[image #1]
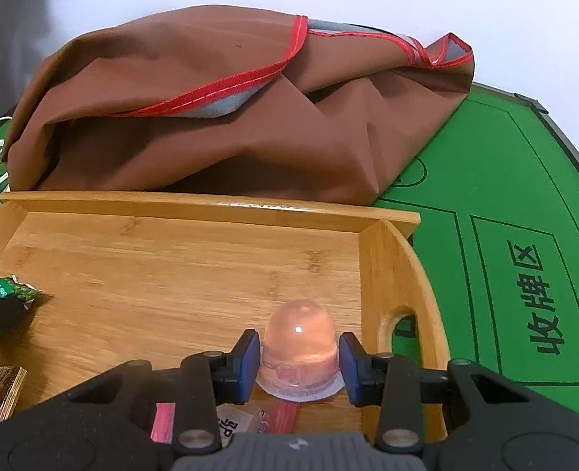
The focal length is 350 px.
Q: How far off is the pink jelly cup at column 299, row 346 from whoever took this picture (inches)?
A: about 5.2 inches
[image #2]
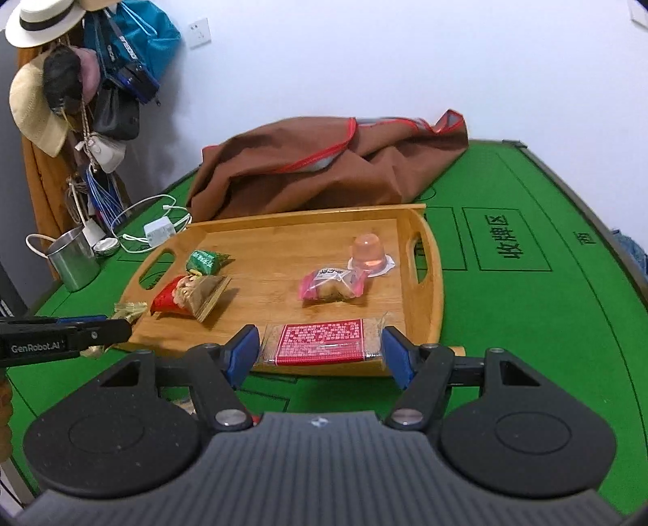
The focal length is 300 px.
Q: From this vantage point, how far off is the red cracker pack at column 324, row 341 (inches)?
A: about 5.6 inches
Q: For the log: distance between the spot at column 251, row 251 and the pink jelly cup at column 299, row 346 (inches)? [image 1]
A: about 4.3 inches
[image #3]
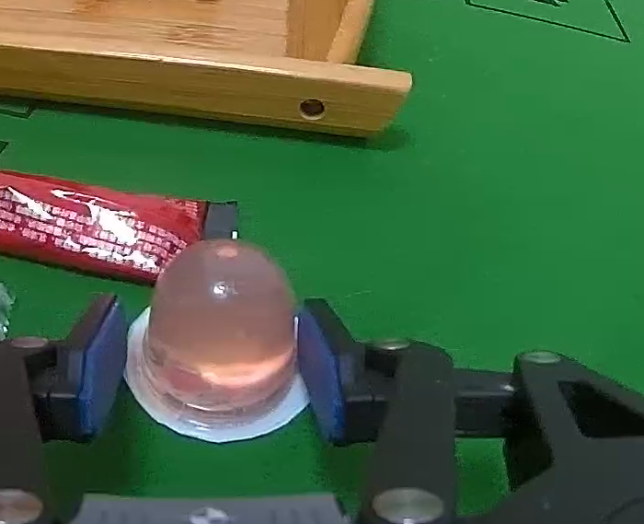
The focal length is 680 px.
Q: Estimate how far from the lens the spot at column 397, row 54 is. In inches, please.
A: about 11.4 inches
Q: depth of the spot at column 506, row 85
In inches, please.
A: about 11.4 inches
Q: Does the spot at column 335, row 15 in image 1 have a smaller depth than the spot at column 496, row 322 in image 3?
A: no
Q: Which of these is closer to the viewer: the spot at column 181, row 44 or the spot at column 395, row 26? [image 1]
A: the spot at column 181, row 44
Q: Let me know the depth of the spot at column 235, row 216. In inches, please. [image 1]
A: about 9.7 inches
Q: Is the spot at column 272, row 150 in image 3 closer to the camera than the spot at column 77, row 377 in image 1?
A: no
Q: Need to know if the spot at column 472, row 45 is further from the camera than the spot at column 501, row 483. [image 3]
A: yes
